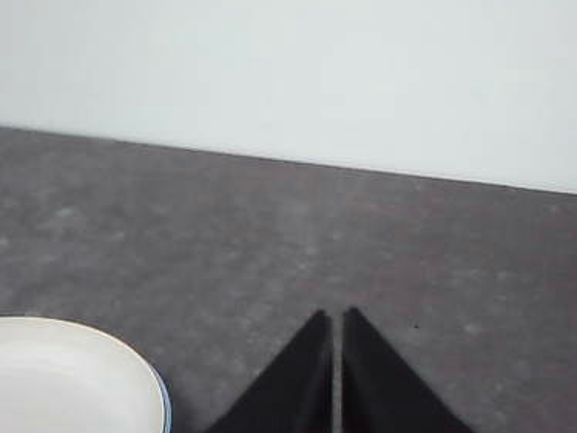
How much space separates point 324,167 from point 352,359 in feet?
2.35

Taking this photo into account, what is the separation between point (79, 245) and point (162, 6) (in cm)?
30.9

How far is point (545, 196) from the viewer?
2.386 feet

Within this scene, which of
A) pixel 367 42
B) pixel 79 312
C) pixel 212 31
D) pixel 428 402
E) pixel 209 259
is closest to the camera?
pixel 428 402

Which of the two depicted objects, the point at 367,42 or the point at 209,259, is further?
the point at 367,42

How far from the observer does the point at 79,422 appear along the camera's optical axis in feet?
1.41

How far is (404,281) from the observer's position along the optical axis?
22.85 inches

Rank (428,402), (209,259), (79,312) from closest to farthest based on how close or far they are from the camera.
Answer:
(428,402)
(79,312)
(209,259)

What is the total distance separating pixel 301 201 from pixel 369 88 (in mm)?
151

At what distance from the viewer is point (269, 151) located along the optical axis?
83.9 centimetres

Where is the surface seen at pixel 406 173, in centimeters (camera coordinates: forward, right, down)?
(79.2, 13.6, -5.0)

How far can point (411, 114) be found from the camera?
759 millimetres

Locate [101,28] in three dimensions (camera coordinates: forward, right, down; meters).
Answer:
(0.834, -0.223, -0.225)

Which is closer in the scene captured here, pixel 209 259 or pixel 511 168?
pixel 209 259

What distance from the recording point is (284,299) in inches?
22.02

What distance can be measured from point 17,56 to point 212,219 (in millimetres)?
389

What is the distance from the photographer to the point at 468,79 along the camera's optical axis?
719 millimetres

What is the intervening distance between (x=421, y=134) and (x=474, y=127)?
59 millimetres

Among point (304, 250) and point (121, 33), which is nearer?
point (304, 250)

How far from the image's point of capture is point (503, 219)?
683mm

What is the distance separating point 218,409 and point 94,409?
0.241ft

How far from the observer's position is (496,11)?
67.8 cm

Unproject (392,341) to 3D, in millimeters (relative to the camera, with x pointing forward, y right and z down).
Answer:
(508, 76, 90)
